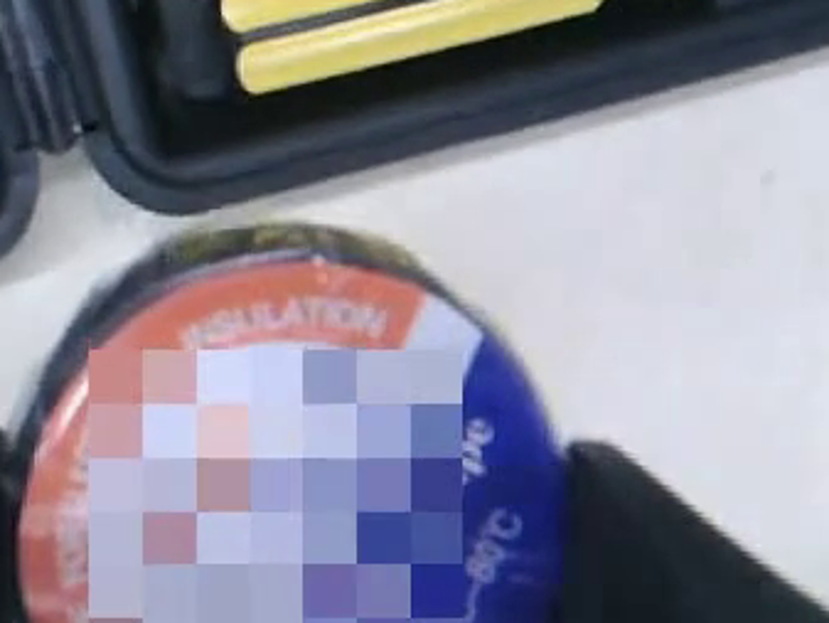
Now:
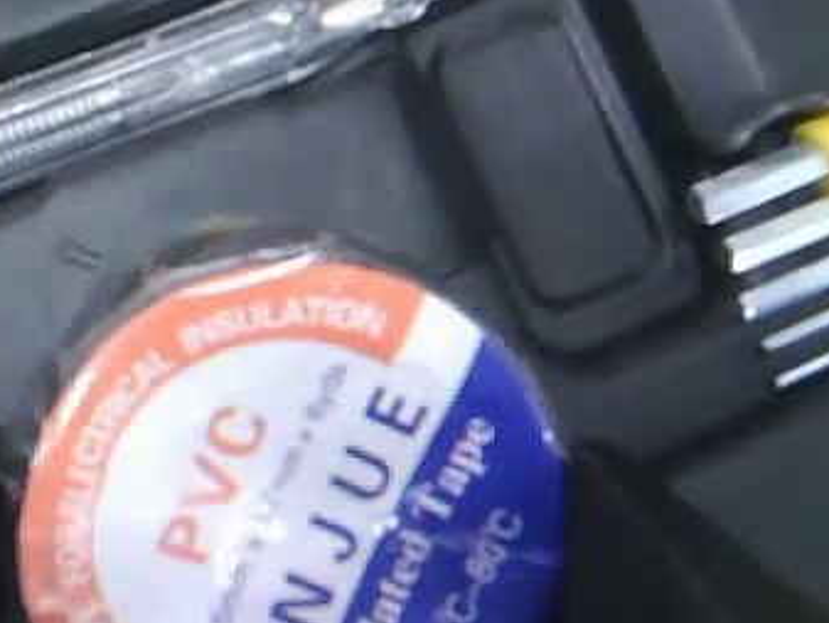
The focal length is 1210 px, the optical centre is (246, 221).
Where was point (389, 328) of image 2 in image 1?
moved
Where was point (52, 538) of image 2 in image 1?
moved
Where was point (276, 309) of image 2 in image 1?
moved
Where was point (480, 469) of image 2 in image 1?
moved
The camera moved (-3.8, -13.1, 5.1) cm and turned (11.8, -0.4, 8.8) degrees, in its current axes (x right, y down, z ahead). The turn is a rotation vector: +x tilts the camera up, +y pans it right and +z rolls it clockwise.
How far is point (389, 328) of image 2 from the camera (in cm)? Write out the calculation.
In image 1: it moved, so can't triangulate
Depth by eye ≈ 10.7 cm
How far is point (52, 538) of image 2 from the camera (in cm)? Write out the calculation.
In image 1: it moved, so can't triangulate
Depth by eye ≈ 10.6 cm
